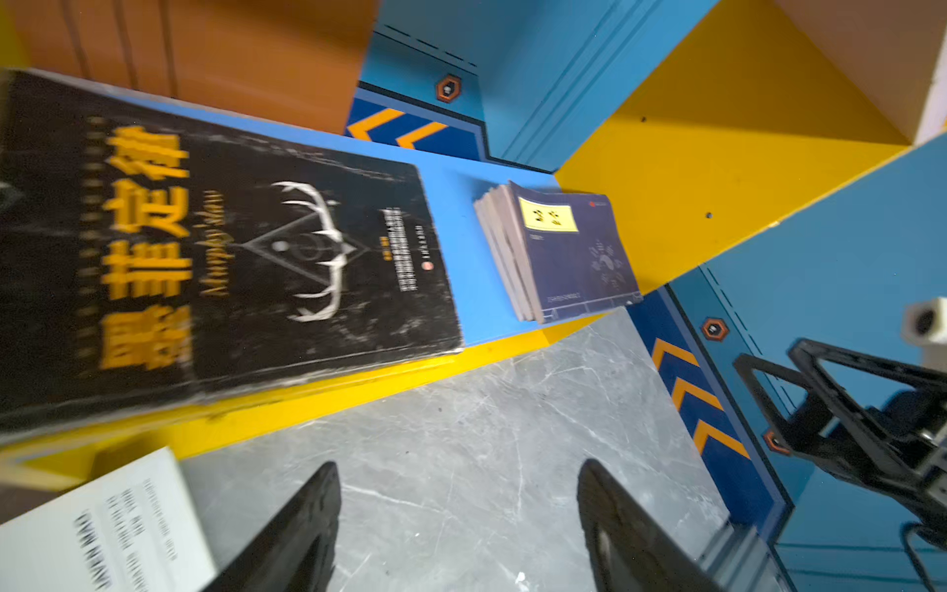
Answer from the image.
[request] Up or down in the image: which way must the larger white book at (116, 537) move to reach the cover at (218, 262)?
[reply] Up.
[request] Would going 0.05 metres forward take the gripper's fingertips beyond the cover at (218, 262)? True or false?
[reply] False.
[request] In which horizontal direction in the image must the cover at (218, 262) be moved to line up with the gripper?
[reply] Right.
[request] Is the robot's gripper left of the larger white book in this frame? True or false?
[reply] False.
